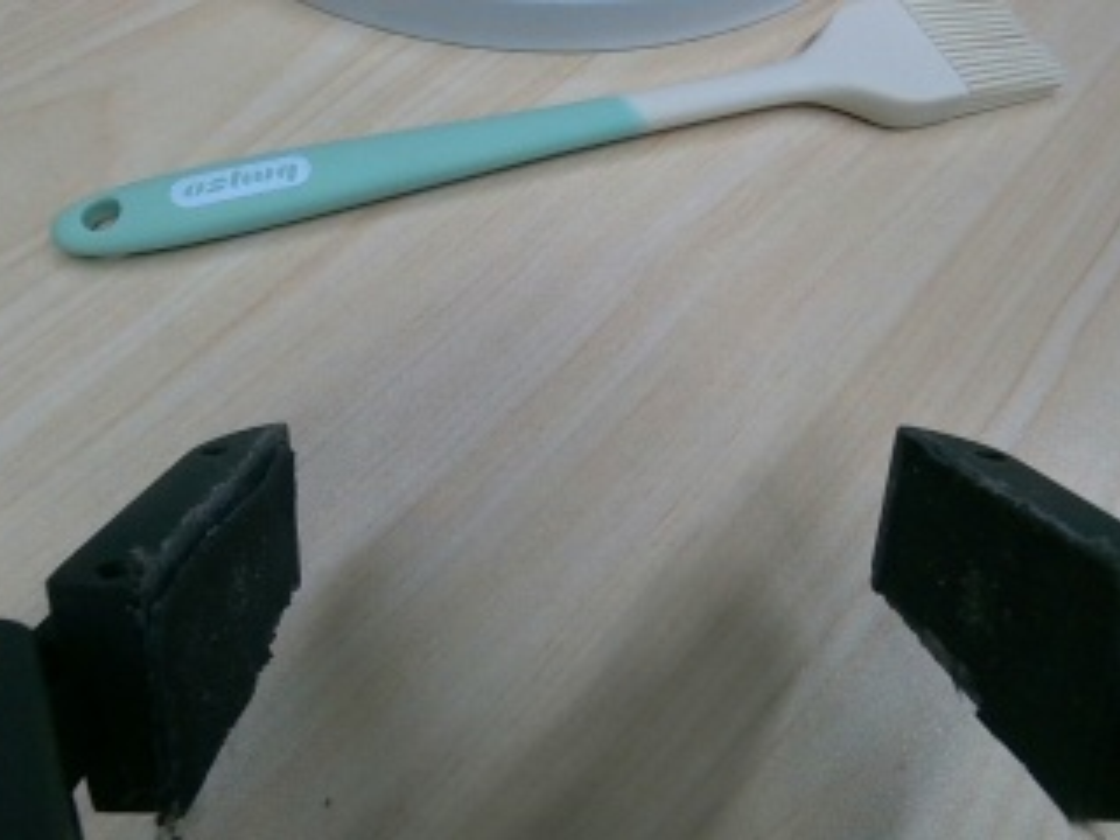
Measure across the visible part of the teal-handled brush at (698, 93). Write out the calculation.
Real size ≈ 19.1 cm
Edge pixels: (110, 189), (1029, 40)
Size in pixels = √((1029 − 110)² + (189 − 40)²) = 931 px
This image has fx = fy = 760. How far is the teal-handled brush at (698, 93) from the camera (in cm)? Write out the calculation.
Distance = focal length × real size ÷ size in pixels = 760 × 19.1 ÷ 931 = 15.6 cm
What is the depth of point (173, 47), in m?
0.16
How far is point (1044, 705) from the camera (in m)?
0.07
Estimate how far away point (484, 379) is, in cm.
12.8
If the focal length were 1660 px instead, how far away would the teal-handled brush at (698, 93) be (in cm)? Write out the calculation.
Distance = focal length × real size ÷ size in pixels = 1660 × 19.1 ÷ 931 = 34.1 cm
